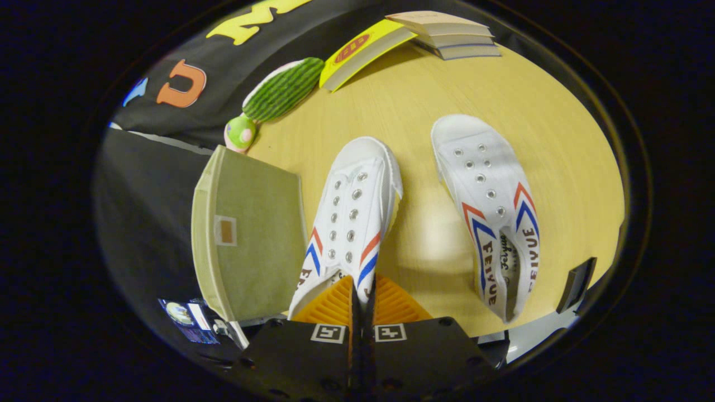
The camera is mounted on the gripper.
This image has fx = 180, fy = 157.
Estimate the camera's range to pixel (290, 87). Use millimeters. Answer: It's 348 millimeters away.
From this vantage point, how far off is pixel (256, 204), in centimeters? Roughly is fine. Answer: About 22 centimeters from the camera.
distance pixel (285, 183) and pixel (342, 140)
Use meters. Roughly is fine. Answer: It's about 0.13 meters.
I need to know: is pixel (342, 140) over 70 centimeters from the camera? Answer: no
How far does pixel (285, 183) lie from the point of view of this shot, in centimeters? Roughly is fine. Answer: 28 centimeters from the camera.
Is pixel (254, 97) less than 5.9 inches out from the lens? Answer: no
